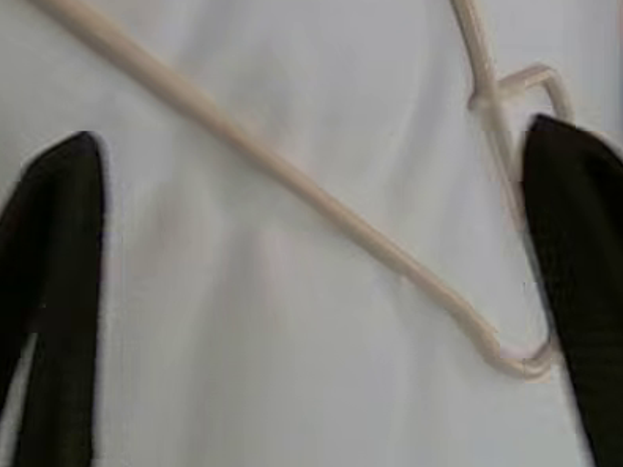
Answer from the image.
<question>Tell me: the spot at (412, 440) or the spot at (196, 388), which is nearer the camera? Tell me briefly.</question>
<answer>the spot at (196, 388)</answer>
<question>Distance of the spot at (371, 2) relative to the spot at (472, 93)? Roughly is fine. Answer in a sentence.</question>
<answer>That's roughly 4 centimeters.</answer>
<question>From where this photo was taken, how far away is the spot at (155, 59)? Roughly is fine. Tell me briefly.</question>
<answer>15 centimeters from the camera.</answer>
<question>Between the spot at (59, 202) and the spot at (469, 246), how much farther out is the latter? Roughly is fine. Tell me briefly.</question>
<answer>Roughly 11 centimeters farther from the camera.</answer>
<question>I'd like to know the distance between the spot at (196, 388) and the spot at (412, 440). Roughly is fine. Tell me briefly.</question>
<answer>Around 6 centimeters.</answer>
<question>Depth reading at the spot at (472, 93)? Roughly is fine. Tell me briefly.</question>
<answer>About 22 centimeters.</answer>
